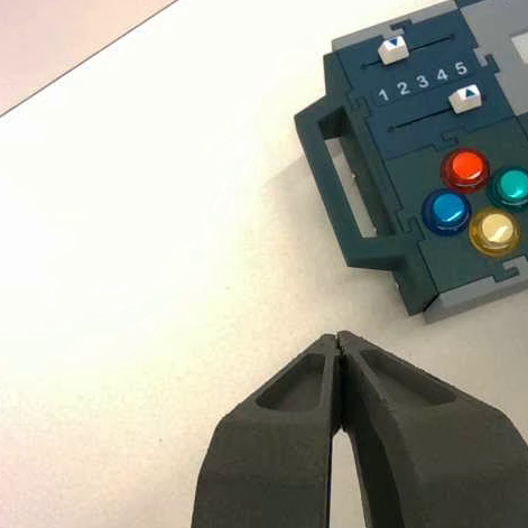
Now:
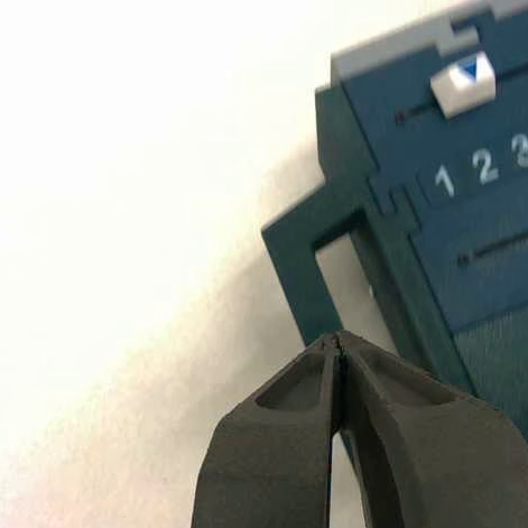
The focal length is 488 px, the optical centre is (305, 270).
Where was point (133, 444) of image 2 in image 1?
[210, 266]
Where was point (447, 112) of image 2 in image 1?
[385, 62]
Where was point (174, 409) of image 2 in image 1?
[235, 247]
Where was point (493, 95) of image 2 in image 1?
[407, 55]
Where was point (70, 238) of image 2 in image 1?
[179, 153]
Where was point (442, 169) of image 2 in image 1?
[382, 89]
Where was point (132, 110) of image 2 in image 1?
[220, 84]
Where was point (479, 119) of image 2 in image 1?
[401, 67]
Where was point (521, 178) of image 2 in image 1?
[421, 93]
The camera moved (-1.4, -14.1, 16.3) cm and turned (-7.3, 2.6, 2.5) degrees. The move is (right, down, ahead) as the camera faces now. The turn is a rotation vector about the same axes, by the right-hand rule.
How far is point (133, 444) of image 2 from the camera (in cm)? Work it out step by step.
Match in image 1: (210, 266)
Lens distortion: small
Without the rotation = (210, 266) rotated by (7.3, -2.6, -2.5) degrees = (184, 208)
Parallax in y = 208 - 444 = -236 px
Pixels from centre = 208 - 270 = -62 px
Depth = (focal length · move down - pixels from centre · move ahead) / parallax = (488 · (-14.1) - (-62) · 16.3) / (-236) = (-6880.8 - (-1010.6)) / (-236) = -5870.2 / (-236) = 24.9 cm
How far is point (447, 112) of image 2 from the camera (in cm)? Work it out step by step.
Match in image 1: (385, 62)
Lens distortion: small
Without the rotation = (385, 62) rotated by (7.3, -2.6, -2.5) degrees = (356, -18)
Parallax in y = -18 - 112 = -130 px
Pixels from centre = -18 - 270 = -288 px
Depth = (focal length · move down - pixels from centre · move ahead) / parallax = (488 · (-14.1) - (-288) · 16.3) / (-130) = (-6880.8 - (-4694.4)) / (-130) = -2186.4 / (-130) = 16.8 cm
